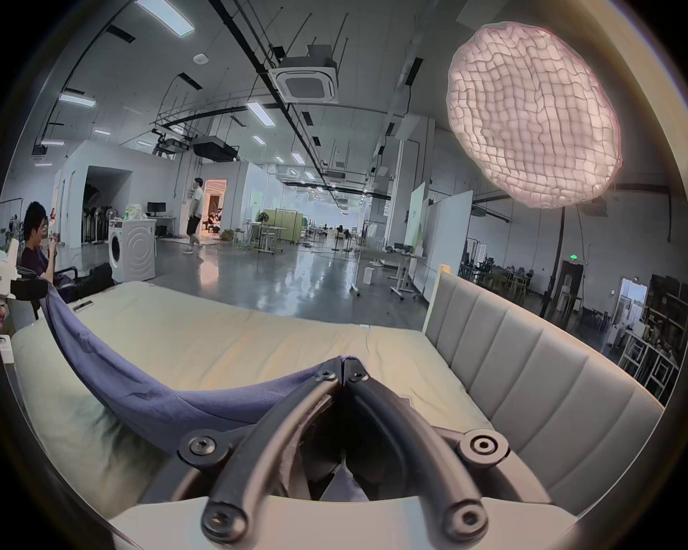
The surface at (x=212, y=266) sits 3.39m from the camera.
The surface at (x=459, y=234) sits 2.39m from the camera.
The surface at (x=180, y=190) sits 5.21m from the camera.
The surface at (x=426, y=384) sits 0.62m from the camera.
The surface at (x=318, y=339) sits 0.85m from the camera.
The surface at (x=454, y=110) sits 0.68m from the camera.
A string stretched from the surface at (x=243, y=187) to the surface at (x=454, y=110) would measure 6.97m.
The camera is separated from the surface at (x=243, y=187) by 5.99m.
